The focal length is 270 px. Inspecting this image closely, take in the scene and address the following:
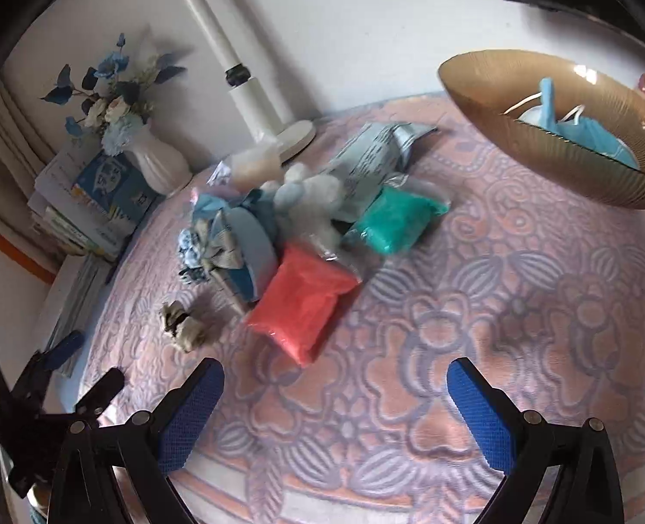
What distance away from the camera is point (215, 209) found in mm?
183

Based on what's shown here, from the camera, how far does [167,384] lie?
189mm

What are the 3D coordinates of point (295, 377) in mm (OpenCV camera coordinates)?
(-17, 70, 151)

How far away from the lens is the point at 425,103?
0.942 ft

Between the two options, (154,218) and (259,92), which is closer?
(259,92)

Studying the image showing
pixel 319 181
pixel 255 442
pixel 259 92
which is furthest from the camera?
pixel 259 92

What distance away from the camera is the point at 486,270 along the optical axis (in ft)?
0.46

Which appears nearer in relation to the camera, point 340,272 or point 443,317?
point 443,317

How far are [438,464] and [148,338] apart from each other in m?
0.29

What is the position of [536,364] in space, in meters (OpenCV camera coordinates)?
(0.109, 0.050, 0.095)

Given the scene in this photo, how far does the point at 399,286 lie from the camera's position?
0.16 m

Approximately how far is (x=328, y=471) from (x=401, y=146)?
243 millimetres

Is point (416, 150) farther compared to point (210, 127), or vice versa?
point (210, 127)

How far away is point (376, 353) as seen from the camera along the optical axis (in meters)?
0.14

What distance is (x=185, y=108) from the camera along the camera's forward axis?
0.40 m

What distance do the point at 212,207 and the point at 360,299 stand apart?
12.6cm

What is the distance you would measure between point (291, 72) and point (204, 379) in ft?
1.41

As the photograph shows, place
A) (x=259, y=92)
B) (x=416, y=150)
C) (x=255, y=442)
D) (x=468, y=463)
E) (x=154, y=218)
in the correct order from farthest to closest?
(x=154, y=218) > (x=259, y=92) > (x=416, y=150) > (x=255, y=442) > (x=468, y=463)

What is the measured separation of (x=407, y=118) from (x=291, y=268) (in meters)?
0.24

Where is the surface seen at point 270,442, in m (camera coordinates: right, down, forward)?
(-0.032, 0.106, 0.130)

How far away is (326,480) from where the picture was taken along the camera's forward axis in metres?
0.10

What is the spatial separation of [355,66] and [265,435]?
0.45m

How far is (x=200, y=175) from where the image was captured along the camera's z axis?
46.5cm
